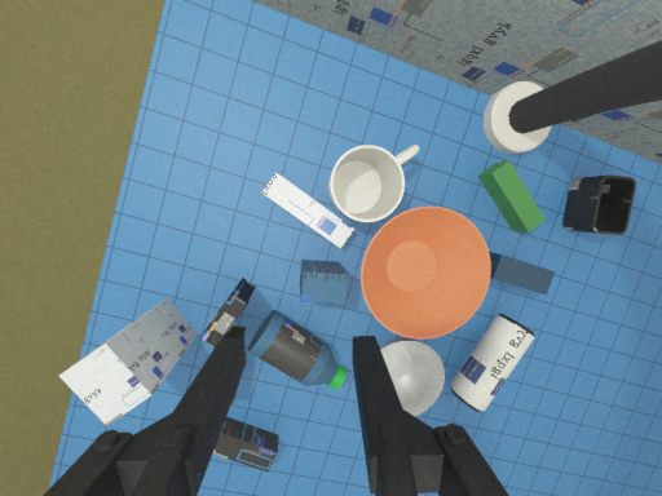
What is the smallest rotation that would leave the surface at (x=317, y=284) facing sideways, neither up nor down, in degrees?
90

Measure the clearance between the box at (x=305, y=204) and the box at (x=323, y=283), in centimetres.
2.2

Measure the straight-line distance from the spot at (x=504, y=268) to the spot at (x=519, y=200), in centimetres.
9.2

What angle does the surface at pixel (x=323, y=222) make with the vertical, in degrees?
90

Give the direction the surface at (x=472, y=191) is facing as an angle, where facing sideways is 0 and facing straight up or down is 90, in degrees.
90

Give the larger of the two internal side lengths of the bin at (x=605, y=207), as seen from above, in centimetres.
7.0

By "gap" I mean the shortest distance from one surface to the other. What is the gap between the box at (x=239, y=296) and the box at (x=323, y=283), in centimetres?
5.8

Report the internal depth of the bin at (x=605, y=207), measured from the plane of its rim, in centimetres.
4.5

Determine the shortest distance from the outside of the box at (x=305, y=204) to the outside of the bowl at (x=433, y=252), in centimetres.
3.3

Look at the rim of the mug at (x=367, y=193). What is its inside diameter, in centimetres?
7.9

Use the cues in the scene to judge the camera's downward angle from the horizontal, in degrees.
80

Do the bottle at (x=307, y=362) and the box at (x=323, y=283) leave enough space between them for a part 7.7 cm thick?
no

